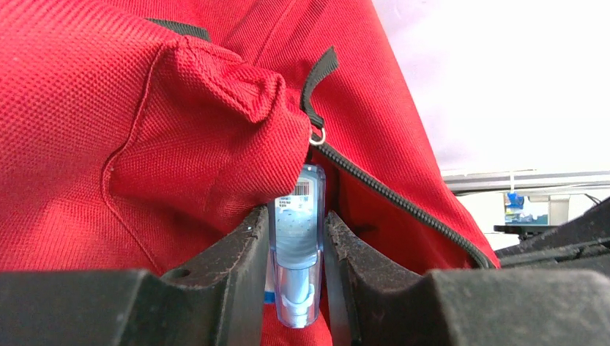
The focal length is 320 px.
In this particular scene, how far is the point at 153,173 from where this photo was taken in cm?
10.8

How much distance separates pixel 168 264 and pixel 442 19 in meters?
0.406

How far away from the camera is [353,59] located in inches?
5.89

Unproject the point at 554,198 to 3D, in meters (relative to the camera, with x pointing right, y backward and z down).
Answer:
(0.445, -0.563, 0.045)

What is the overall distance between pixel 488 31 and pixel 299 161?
0.399 m

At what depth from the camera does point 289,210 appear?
129mm

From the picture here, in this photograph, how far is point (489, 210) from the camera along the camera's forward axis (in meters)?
0.598

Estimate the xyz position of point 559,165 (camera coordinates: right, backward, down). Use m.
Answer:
(0.446, -0.554, -0.013)

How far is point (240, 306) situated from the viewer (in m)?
0.068

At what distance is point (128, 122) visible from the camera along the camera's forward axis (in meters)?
0.094

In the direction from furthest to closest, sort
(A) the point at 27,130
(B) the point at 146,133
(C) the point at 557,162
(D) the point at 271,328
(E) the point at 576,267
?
1. (C) the point at 557,162
2. (D) the point at 271,328
3. (E) the point at 576,267
4. (B) the point at 146,133
5. (A) the point at 27,130

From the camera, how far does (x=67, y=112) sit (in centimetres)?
7.7

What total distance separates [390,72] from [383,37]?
24 mm

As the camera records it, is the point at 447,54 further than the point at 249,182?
Yes

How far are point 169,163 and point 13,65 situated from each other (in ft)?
0.157

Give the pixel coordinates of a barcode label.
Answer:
[301, 190]

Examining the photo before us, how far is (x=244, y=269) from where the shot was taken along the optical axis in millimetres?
76

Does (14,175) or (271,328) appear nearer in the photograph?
(14,175)
